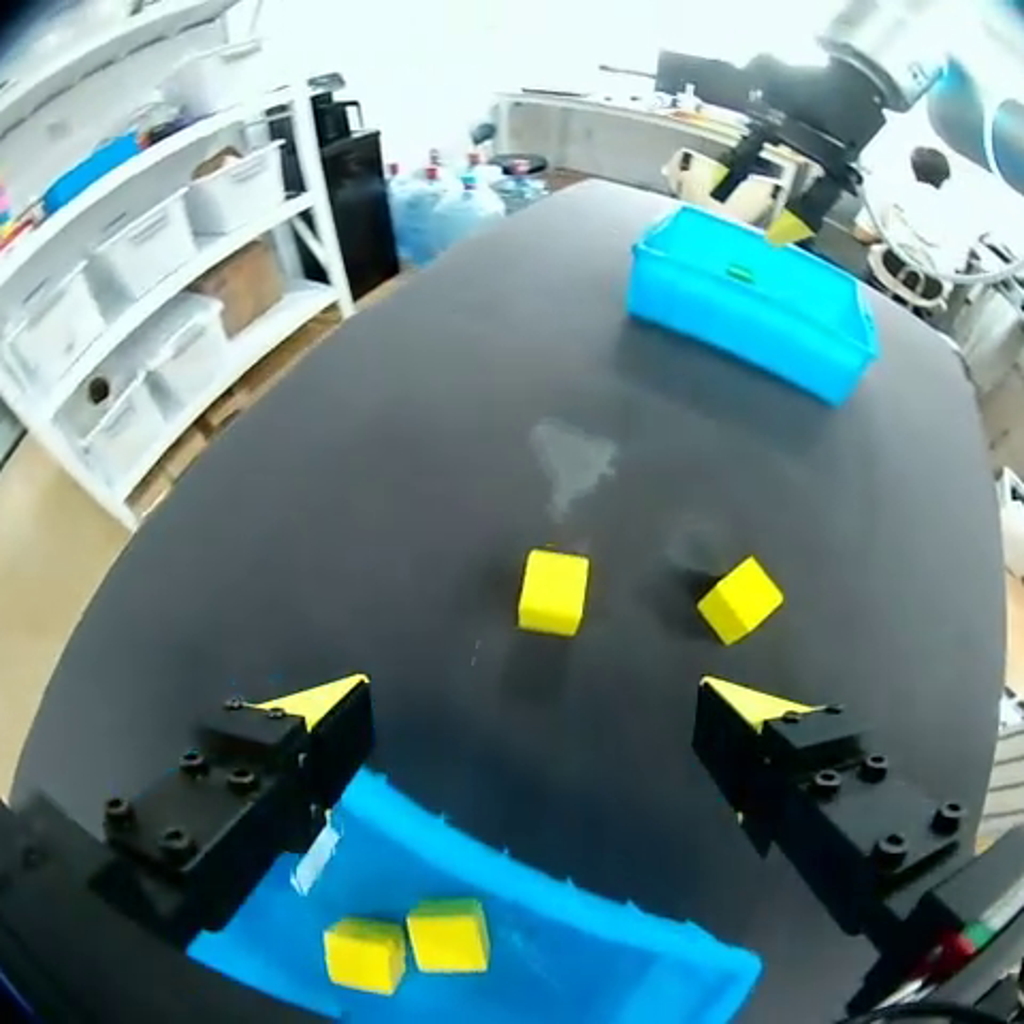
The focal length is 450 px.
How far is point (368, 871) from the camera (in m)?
0.16
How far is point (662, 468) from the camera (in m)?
0.29
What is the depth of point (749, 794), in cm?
7.3
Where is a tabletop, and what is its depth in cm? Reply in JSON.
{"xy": [427, 408], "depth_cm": 30.9}
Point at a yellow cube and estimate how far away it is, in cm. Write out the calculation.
Pixel: (555, 589)
Endpoints: (522, 589), (585, 598)
Size in pixels = sqrt((585 - 522)**2 + (598 - 589)**2) = 64 px
Physical size ~ 3.1 cm
Distance from the camera = focal length * physical size / size in pixels = 450 * 3.1 / 64 = 21.8 cm
